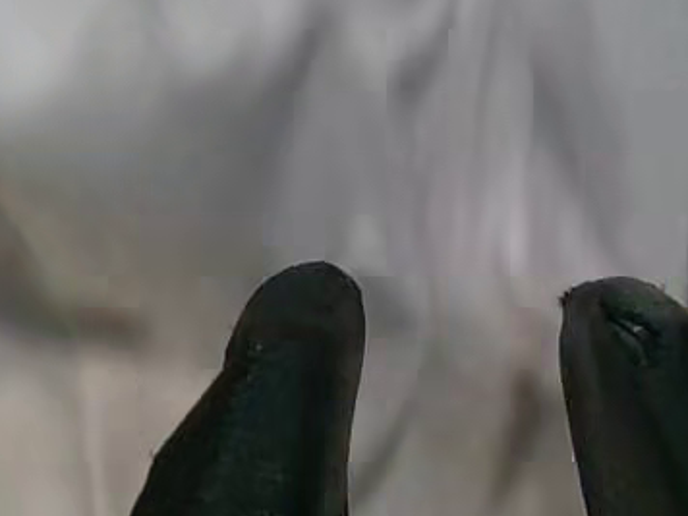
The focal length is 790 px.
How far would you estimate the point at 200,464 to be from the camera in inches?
2.53

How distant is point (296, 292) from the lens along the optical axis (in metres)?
0.09

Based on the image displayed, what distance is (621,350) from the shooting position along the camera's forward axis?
77 mm

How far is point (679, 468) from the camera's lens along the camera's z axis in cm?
6.3

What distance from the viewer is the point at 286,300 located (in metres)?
0.09

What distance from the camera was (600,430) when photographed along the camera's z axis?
79 mm

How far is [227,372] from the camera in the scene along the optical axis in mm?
72

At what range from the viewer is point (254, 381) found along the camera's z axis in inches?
2.78

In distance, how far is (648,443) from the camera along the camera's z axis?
0.07 meters
